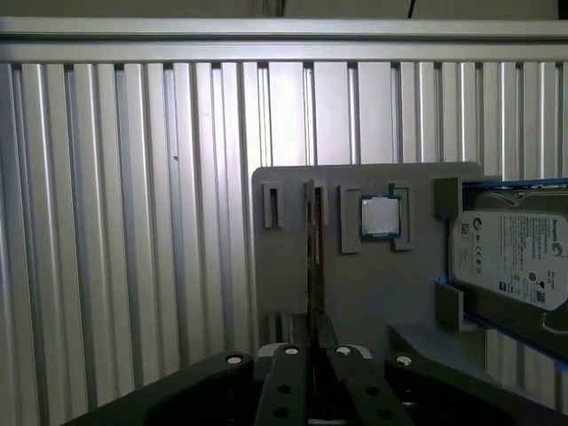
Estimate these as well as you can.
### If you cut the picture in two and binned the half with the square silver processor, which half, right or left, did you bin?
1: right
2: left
1

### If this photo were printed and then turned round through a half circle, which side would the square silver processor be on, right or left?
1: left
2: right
1

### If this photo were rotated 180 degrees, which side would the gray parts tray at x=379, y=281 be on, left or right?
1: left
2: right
1

